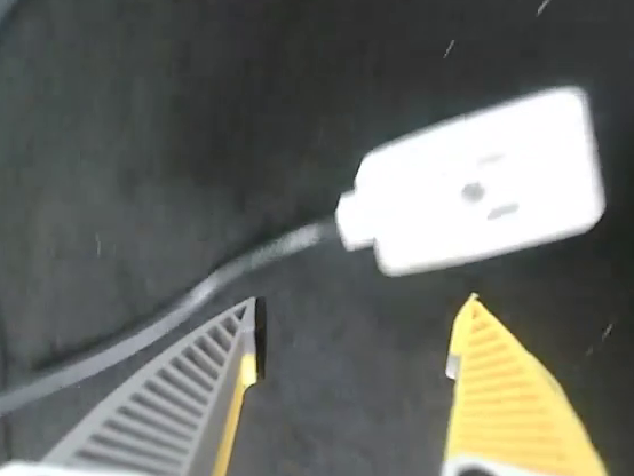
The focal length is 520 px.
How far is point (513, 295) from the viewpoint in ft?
0.477

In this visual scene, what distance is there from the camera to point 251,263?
0.519 feet

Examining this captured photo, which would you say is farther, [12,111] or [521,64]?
[12,111]

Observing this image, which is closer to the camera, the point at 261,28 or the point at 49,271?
the point at 261,28

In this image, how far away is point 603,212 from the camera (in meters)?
0.136

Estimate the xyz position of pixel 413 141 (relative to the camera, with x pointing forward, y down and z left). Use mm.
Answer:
(140, -26, -26)

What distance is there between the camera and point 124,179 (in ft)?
0.526

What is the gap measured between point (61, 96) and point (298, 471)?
0.467 ft

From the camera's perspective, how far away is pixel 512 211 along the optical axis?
0.138 m

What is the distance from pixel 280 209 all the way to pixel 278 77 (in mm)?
37

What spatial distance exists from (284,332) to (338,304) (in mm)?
20

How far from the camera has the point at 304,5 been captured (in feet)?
0.451

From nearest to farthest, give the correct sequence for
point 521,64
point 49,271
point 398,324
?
point 521,64 → point 398,324 → point 49,271

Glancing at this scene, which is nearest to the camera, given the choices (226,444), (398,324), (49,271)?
(226,444)

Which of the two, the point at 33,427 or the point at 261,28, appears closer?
the point at 261,28

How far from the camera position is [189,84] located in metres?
0.149

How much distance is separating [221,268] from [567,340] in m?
0.100

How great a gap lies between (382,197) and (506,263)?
1.47 inches

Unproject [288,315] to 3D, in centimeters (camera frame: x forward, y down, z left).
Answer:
(16.0, 2.4, 0.9)

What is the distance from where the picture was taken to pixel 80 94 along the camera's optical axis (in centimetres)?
15.6

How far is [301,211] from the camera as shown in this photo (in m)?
0.151

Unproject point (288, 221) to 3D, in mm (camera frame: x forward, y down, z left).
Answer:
(153, -5, 8)

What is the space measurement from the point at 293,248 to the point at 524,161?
0.217ft
